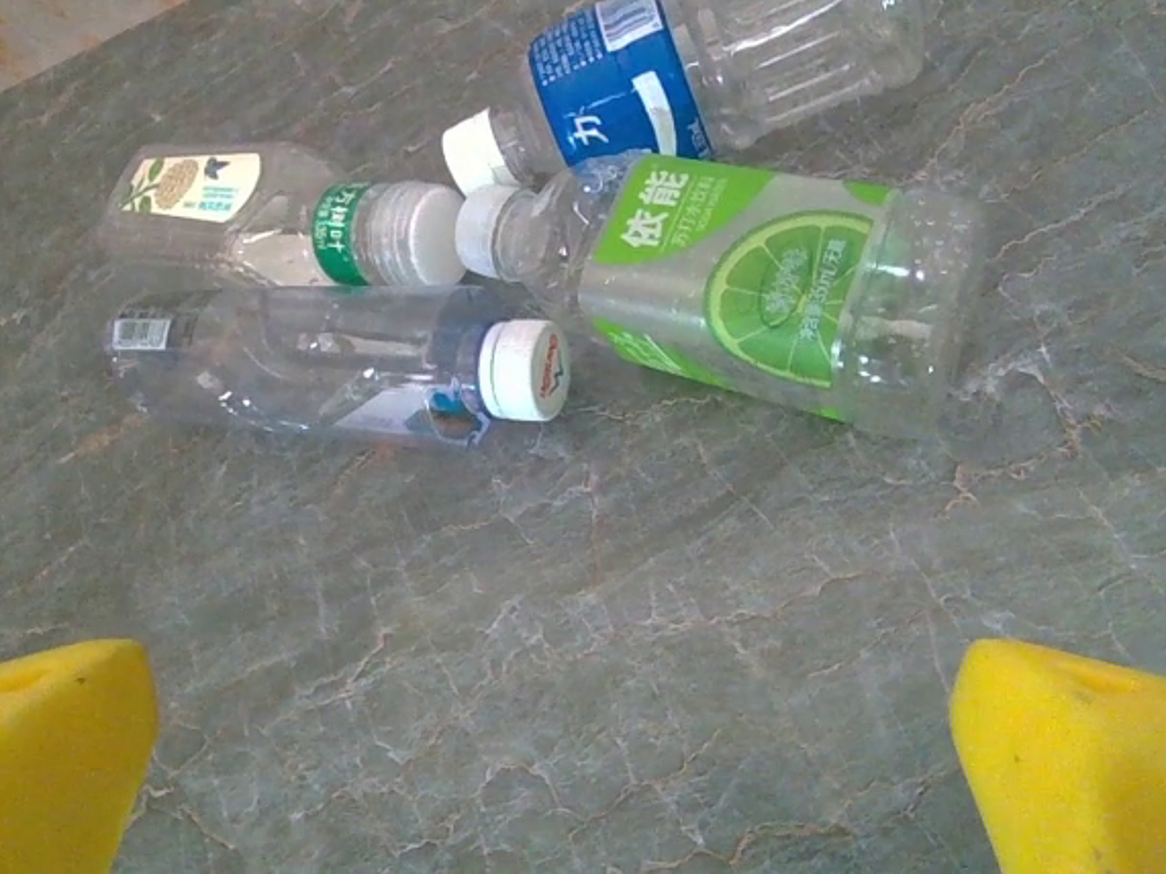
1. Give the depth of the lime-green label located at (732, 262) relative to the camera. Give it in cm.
21.0
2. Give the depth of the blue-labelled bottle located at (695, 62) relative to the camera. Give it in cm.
24.4
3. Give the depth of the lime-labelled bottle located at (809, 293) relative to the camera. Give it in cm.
19.8
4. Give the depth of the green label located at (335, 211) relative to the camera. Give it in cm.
29.2
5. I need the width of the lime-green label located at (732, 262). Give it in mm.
70
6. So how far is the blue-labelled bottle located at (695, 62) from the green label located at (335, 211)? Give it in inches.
5.4
